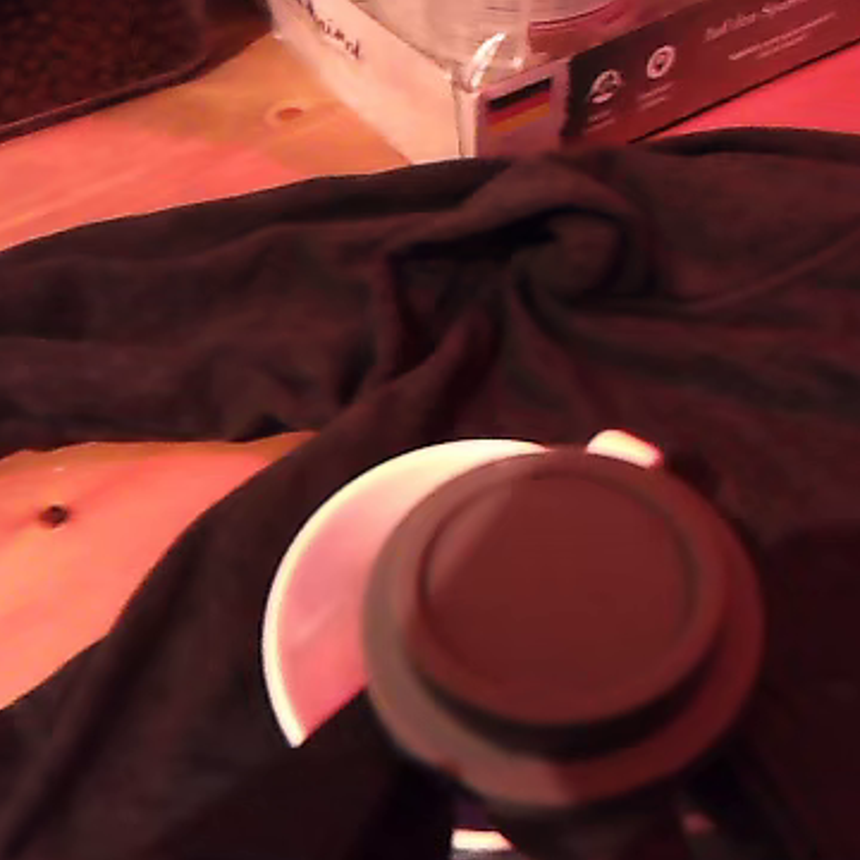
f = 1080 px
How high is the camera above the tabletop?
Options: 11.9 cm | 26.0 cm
26.0 cm

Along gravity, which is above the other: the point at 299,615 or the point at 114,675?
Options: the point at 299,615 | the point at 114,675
the point at 299,615

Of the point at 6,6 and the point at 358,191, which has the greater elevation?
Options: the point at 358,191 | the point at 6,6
the point at 6,6

